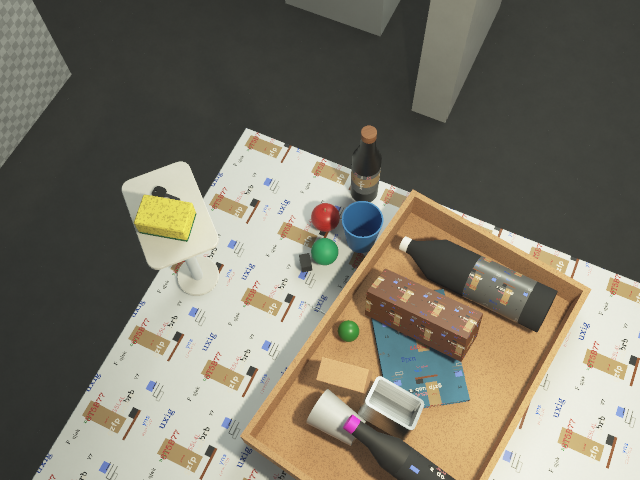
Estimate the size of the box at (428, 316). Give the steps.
Physical span ≈ 21.3 cm
Endpoints: (370, 288), (474, 338)
Span in pixels = √((474 − 370)² + (338 − 288)²) = 115 px
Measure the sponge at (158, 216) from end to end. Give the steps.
Physical span ≈ 9.2 cm
Endpoints: (137, 213), (193, 223)
Span in pixels = √((193 − 137)² + (223 − 213)²) = 57 px
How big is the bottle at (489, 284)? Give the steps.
Physical span ≈ 31.0 cm
Endpoints: (401, 244), (547, 311)
Span in pixels = √((547 − 401)² + (311 − 244)²) = 161 px
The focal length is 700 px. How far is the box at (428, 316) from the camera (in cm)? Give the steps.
Distance from the camera = focal length × physical span / span in pixels = 700 × 21.3 / 115 = 129.7 cm
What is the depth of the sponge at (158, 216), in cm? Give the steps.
Distance from the camera = focal length × physical span / span in pixels = 700 × 9.2 / 57 = 113.0 cm
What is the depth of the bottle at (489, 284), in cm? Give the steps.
Distance from the camera = focal length × physical span / span in pixels = 700 × 31.0 / 161 = 134.8 cm
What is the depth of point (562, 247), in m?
2.46
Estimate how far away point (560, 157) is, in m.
2.62
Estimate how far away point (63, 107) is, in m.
2.75
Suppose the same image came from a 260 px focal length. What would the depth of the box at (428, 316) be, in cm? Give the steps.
Distance from the camera = focal length × physical span / span in pixels = 260 × 21.3 / 115 = 48.2 cm
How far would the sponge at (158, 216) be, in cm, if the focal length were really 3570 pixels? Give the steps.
Distance from the camera = focal length × physical span / span in pixels = 3570 × 9.2 / 57 = 576.2 cm
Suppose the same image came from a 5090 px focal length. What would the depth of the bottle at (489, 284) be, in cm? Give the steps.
Distance from the camera = focal length × physical span / span in pixels = 5090 × 31.0 / 161 = 980.1 cm
